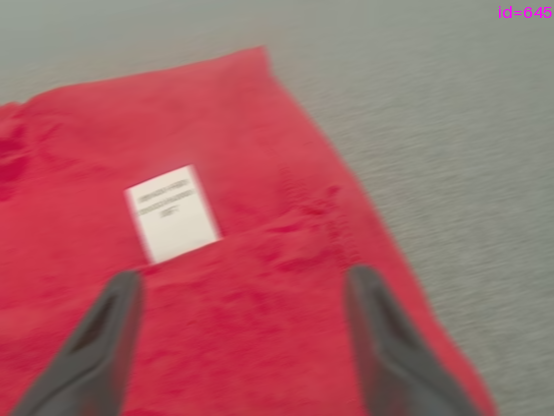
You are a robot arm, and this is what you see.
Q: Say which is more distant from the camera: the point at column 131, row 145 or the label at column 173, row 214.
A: The point at column 131, row 145 is farther.
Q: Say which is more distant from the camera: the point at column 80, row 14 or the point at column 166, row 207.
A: The point at column 80, row 14 is the farther one.
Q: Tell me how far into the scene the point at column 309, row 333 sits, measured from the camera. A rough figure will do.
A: I'd estimate 15 centimetres.
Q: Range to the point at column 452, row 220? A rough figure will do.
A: I'd estimate 19 centimetres.
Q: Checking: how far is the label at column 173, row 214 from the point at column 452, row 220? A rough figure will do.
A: Estimated: 10 centimetres.
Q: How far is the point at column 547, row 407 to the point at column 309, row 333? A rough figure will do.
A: Approximately 7 centimetres.
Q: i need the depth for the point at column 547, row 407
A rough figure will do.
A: The point at column 547, row 407 sits about 14 centimetres away.
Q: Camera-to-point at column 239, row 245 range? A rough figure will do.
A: Estimated at 17 centimetres.
